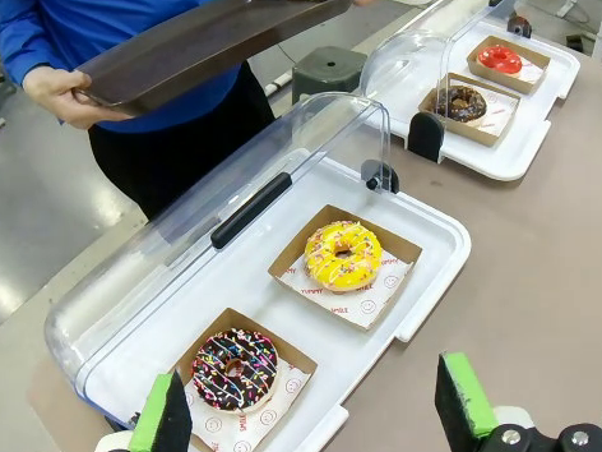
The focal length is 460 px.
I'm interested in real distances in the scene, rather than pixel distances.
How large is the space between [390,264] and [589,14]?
3195 millimetres

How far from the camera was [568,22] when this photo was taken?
2.486m

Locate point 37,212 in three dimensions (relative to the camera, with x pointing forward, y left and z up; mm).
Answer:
(1783, 1142, 62)

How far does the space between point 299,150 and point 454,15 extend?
0.365 meters

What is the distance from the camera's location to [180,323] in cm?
53.6

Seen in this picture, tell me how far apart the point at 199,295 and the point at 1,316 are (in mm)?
1370

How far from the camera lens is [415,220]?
1.939 feet

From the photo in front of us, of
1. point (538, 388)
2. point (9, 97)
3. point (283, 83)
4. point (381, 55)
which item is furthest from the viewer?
point (9, 97)

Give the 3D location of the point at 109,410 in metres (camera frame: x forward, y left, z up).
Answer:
(0.459, 0.215, -0.206)

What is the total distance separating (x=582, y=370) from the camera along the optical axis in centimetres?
45.1

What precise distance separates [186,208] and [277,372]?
0.630 ft

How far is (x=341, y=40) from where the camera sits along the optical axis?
2481 millimetres

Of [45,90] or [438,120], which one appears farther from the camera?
[438,120]

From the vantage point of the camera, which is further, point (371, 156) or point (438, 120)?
point (438, 120)

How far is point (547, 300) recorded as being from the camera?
51.4 centimetres

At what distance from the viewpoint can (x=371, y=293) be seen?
1.767ft

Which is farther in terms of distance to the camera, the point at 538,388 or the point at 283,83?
the point at 283,83

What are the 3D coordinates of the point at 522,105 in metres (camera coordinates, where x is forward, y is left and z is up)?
(0.744, -0.396, 0.216)

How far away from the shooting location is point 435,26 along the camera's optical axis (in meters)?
0.594

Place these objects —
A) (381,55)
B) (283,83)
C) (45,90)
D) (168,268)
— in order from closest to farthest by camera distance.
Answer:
(168,268), (45,90), (381,55), (283,83)

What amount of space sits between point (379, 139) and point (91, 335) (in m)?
0.389

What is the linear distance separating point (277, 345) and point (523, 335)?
288 mm

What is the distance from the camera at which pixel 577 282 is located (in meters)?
0.523
